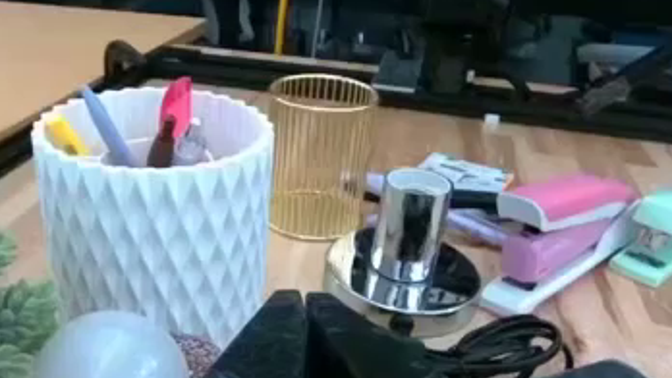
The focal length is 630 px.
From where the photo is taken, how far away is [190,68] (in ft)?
2.559

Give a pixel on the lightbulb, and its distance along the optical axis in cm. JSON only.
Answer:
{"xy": [105, 375], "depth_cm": 20.3}

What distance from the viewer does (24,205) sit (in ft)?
1.475

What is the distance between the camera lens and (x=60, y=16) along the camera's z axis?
3.637ft

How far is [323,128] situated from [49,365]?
25.4 cm

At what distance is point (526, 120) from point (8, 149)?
0.547 metres

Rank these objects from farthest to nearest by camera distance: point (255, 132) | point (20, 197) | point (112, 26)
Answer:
point (112, 26) → point (20, 197) → point (255, 132)

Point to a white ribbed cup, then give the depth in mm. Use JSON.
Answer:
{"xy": [157, 224], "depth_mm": 257}

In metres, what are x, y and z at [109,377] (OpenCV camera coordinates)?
(-0.078, 0.065, 0.203)

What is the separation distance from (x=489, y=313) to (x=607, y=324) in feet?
0.234

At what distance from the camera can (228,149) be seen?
33.8 centimetres

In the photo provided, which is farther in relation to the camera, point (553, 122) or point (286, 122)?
point (553, 122)

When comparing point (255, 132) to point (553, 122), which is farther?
point (553, 122)

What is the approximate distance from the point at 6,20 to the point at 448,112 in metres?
0.818

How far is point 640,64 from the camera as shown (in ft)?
2.322

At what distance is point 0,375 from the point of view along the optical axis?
172mm

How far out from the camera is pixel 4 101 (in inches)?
26.09

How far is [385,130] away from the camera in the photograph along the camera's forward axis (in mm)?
671

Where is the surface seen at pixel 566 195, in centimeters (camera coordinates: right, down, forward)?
(13.3, 0.5, 39.6)
